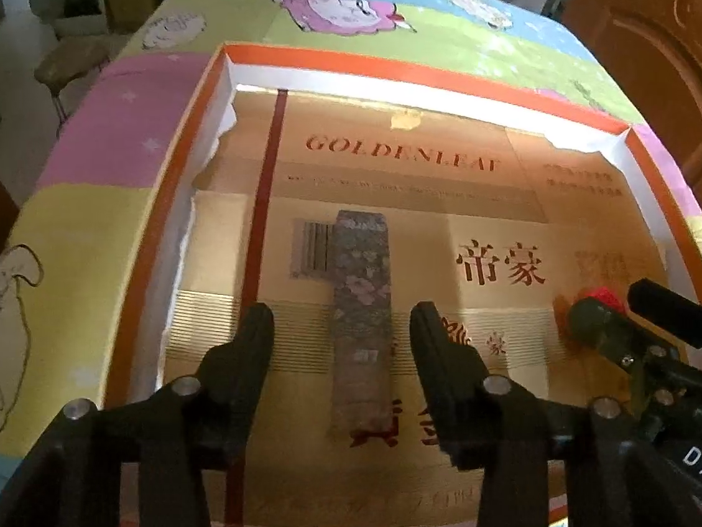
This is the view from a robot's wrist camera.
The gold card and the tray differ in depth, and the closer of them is the tray.
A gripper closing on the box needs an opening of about 2.1 centimetres.
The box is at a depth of 12.5 centimetres.
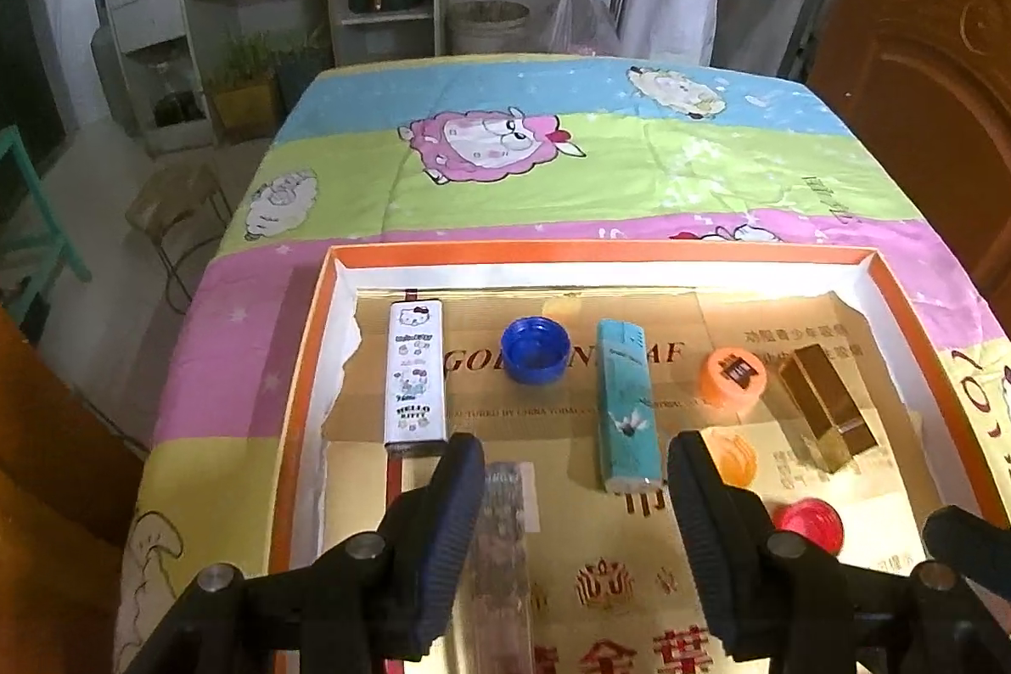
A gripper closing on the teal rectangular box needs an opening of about 2.3 centimetres.
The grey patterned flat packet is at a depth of 15.6 centimetres.
